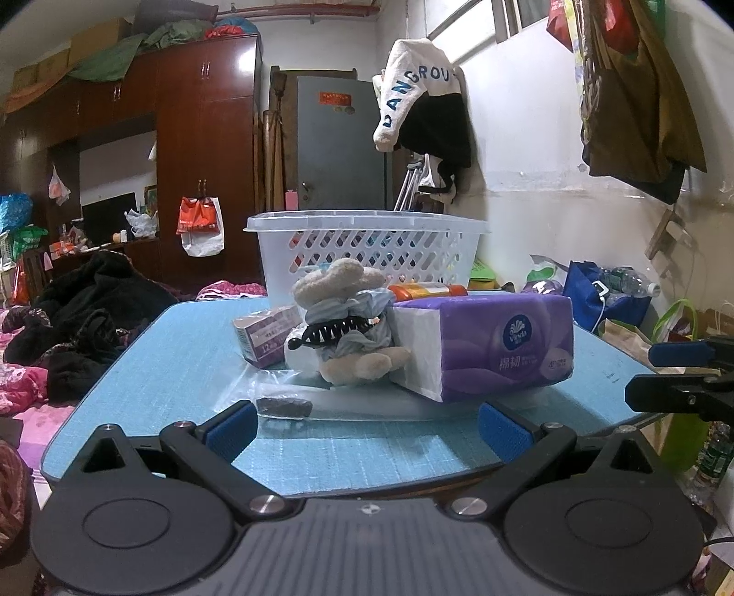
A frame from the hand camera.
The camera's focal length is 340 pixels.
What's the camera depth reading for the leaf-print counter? not visible
I want to know how far the tissue pack is from the camera. 20.5 cm
Given the spot at pixel (254,86) and the fuzzy plush, return the one farther from the camera. the spot at pixel (254,86)
